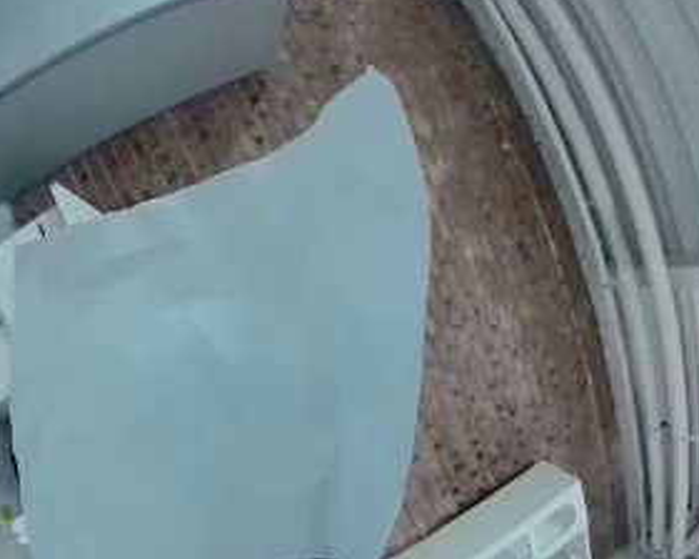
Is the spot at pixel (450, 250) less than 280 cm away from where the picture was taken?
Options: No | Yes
Yes
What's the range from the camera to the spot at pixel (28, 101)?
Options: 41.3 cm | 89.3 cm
89.3 cm
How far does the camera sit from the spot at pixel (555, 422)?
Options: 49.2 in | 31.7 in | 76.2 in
76.2 in
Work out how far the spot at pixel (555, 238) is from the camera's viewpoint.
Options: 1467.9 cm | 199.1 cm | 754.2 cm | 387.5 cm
199.1 cm
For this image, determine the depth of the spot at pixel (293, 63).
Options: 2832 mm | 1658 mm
1658 mm
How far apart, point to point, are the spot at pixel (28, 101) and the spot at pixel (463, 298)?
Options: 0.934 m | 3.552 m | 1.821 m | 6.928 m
1.821 m
